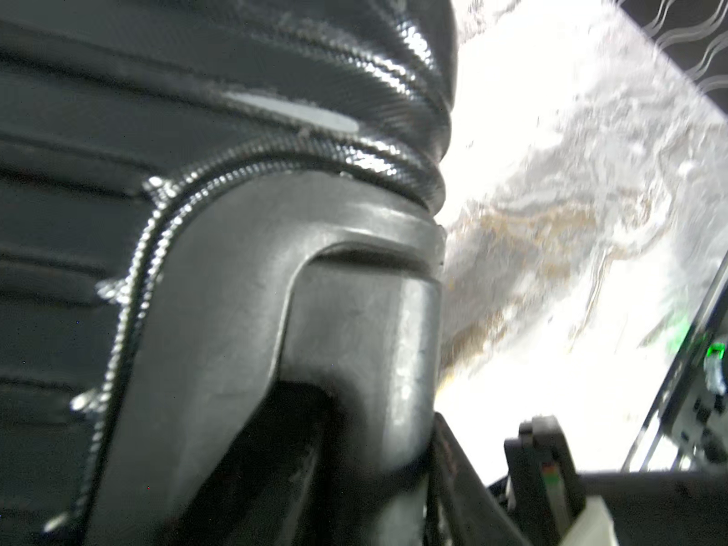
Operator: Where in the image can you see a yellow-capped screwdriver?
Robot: I can't find the yellow-capped screwdriver in this picture.
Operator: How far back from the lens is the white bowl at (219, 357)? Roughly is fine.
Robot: This photo doesn't show any white bowl.
Operator: What's the z-distance of the spot at (573, 256) from the camera? Roughly is fine.
Robot: About 30 cm from the camera.
Operator: Where along the depth axis is the bright marbled table at (561, 212), counting from the camera? Roughly is fine.
Robot: It's roughly 31 cm from the lens.
